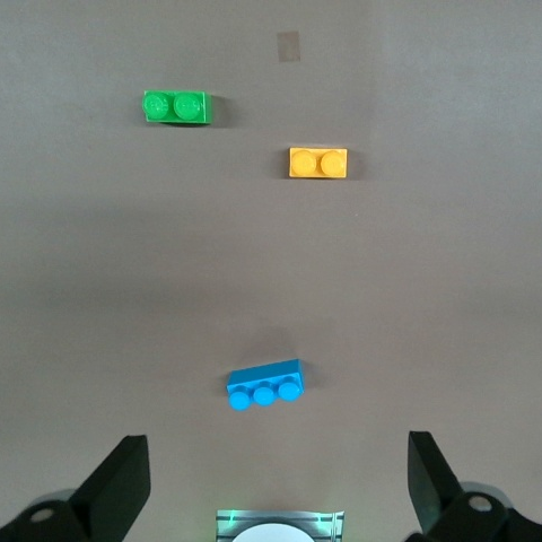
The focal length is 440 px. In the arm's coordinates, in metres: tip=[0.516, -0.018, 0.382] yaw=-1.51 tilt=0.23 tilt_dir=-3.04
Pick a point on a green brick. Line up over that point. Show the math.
Green brick: pixel (165, 106)
Spot straight below the gripper: (295, 227)
Error right in the picture ≈ -0.128 m
Error up in the picture ≈ 0.140 m
Picture right, in the arm's axes = (cos(yaw), sin(yaw)) = (cos(-1.51), sin(-1.51)) = (0.061, -0.998)
Picture up, in the arm's axes = (-sin(yaw), cos(yaw)) = (0.998, 0.061)
Move = error right × picture right + error up × picture up = -0.128 × (0.061, -0.998) + 0.140 × (0.998, 0.061) = (0.132, 0.136) m
Target = tip + move = (0.516, -0.018) + (0.132, 0.136) = (0.648, 0.118) m
Length of the move = √(0.132² + 0.136²) = 0.190 m
Lined up to begin with (within 0.02 m)? 0.190 ≥ 0.02, so no
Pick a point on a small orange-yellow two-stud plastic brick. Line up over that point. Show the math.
Small orange-yellow two-stud plastic brick: pixel (308, 163)
Spot straight below the gripper: (295, 227)
Error right in the picture ≈ 0.017 m
Error up in the picture ≈ 0.079 m
Picture right, in the arm's axes = (cos(yaw), sin(yaw)) = (cos(-1.51), sin(-1.51)) = (0.061, -0.998)
Picture up, in the arm's axes = (-sin(yaw), cos(yaw)) = (0.998, 0.061)
Move = error right × picture right + error up × picture up = 0.017 × (0.061, -0.998) + 0.079 × (0.998, 0.061) = (0.080, -0.012) m
Target = tip + move = (0.516, -0.018) + (0.080, -0.012) = (0.596, -0.030) m
Length of the move = √(0.080² + (-0.012)²) = 0.081 m
Lined up to begin with (within 0.02 m)? 0.081 ≥ 0.02, so no
